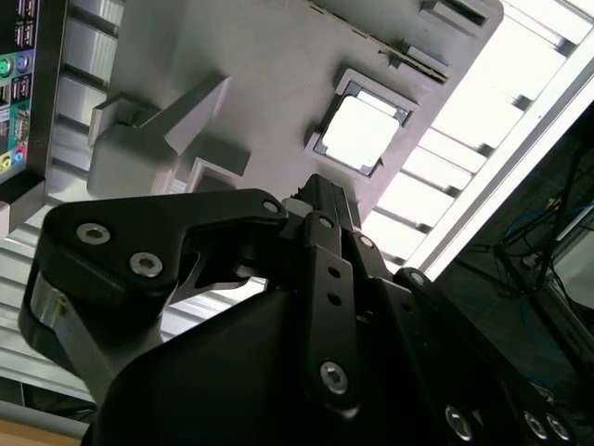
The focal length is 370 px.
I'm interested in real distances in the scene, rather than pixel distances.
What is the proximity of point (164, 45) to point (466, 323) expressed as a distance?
242 mm

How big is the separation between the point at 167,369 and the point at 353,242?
0.084m

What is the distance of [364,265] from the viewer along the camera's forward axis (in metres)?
0.116

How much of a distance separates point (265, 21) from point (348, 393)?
0.232 metres

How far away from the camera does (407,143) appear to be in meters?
0.271

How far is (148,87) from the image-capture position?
25.8cm

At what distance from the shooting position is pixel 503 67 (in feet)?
0.808

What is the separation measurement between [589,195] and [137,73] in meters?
1.397

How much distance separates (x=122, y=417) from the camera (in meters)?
0.051

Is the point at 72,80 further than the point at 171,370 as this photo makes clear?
Yes

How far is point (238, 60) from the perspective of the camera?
0.806 feet

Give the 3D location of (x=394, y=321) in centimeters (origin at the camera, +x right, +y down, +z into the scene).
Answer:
(2.4, 2.4, 8.9)

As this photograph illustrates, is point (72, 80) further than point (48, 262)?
Yes

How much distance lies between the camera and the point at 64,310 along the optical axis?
74mm

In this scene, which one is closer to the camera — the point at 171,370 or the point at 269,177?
the point at 171,370

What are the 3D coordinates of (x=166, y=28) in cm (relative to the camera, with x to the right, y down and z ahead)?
(-8.4, -12.5, 23.8)

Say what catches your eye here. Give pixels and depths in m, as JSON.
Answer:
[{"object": "cpu", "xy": [362, 130], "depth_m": 0.252}]

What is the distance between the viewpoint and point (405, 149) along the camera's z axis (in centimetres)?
27.4
